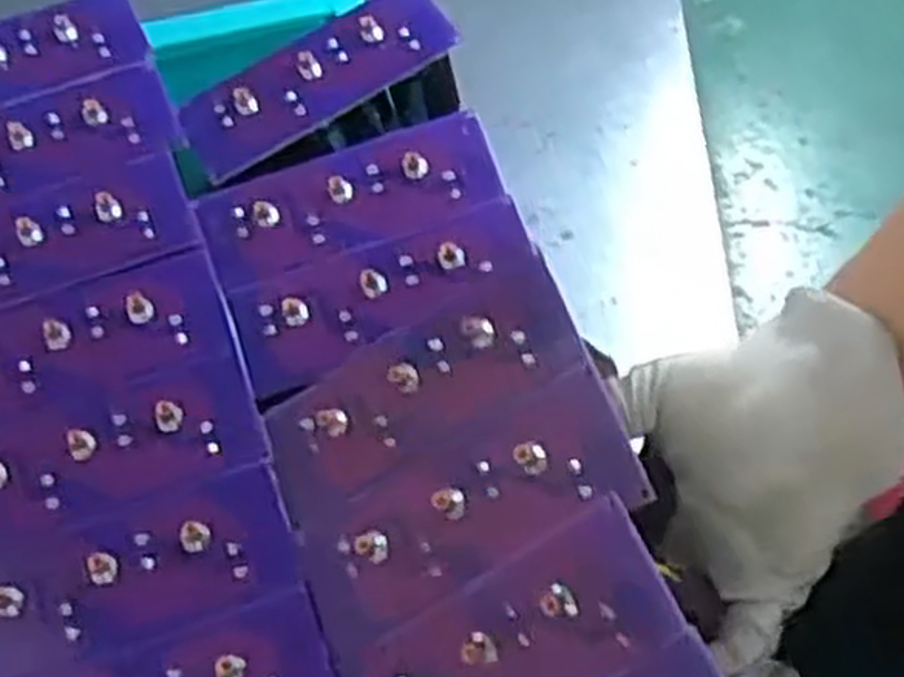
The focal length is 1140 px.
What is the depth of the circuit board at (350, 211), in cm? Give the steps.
Opposite edges: (208, 246), (491, 152)
Actual span ≈ 13.4 cm
Span in pixels = √((491 - 208)² + (246 - 152)²) = 298 px
Depth = focal length × actual span / span in pixels = 1140 × 13.4 / 298 = 51.3 cm
